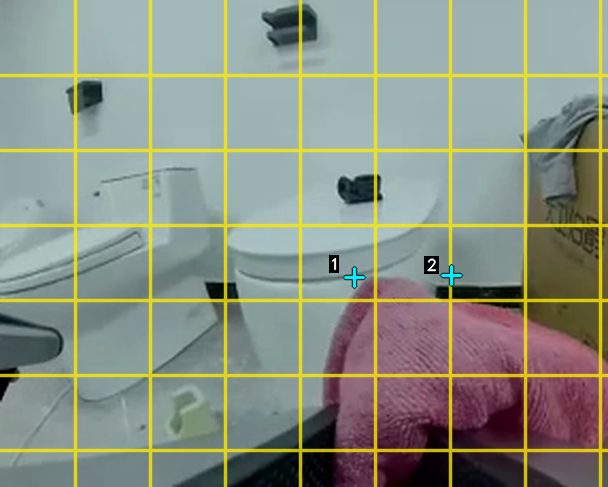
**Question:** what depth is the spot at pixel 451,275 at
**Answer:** The spot at pixel 451,275 sits about 43.6 inches away.

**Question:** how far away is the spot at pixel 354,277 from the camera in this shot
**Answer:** The depth is 16.9 inches.

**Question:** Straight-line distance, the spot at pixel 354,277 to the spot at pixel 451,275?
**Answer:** Looks like 32.8 inches.

